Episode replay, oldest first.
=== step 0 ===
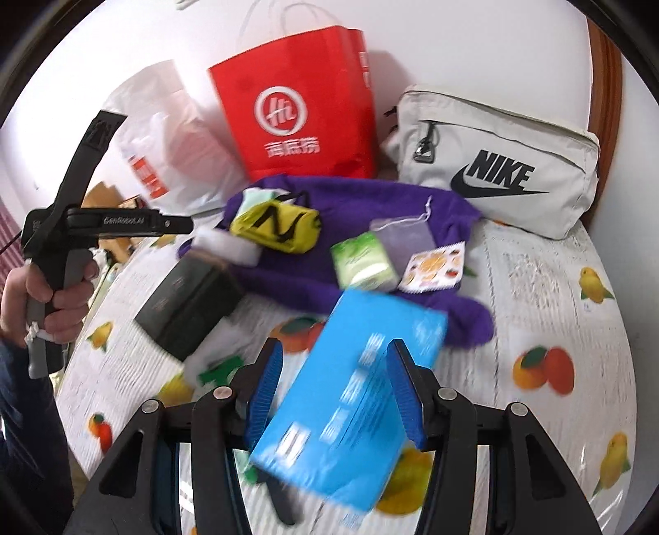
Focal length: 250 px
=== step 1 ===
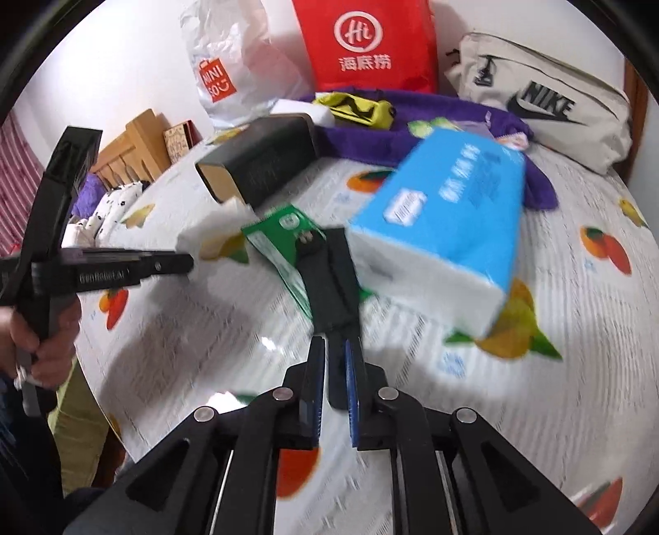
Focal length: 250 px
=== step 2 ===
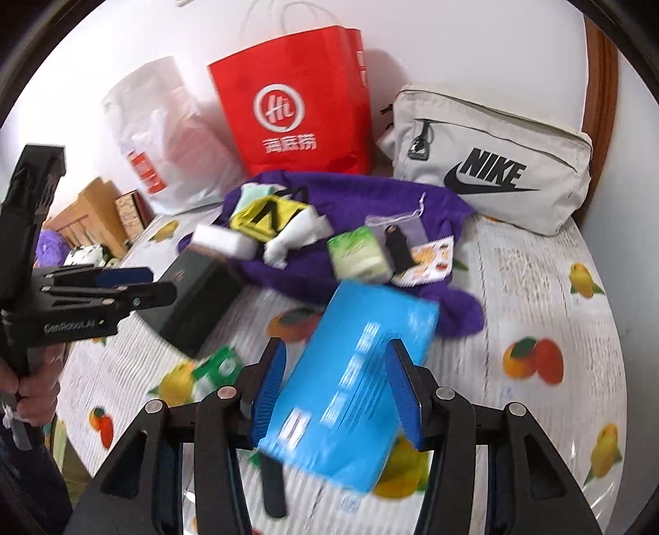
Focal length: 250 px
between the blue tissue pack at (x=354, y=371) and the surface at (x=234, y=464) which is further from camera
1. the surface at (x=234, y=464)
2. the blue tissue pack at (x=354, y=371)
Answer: 2.
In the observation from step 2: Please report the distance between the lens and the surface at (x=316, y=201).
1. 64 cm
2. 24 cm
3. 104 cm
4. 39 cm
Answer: 4.
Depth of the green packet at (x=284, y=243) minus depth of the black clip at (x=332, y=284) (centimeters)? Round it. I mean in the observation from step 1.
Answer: 4 cm
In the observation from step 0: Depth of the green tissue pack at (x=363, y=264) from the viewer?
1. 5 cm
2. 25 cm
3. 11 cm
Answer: 2.
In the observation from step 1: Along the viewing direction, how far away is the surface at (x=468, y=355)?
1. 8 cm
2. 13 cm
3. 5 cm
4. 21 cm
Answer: 2.
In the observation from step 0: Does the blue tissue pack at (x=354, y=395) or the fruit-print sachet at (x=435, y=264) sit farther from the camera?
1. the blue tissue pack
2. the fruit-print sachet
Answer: 2.
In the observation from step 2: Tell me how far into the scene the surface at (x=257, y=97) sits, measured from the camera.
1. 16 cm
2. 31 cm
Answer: 2.
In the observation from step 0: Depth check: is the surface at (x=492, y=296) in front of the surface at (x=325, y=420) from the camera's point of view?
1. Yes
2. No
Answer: 2.
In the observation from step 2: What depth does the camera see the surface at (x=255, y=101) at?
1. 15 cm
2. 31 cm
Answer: 2.
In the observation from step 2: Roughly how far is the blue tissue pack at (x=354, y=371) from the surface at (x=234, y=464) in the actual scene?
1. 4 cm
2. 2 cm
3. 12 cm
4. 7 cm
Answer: 3.
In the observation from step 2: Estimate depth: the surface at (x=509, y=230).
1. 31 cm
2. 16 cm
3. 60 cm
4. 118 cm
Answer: 1.
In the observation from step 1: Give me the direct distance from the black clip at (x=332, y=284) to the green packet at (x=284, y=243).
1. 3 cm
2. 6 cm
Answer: 2.
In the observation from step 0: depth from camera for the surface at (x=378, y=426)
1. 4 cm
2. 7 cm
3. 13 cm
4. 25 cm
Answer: 3.
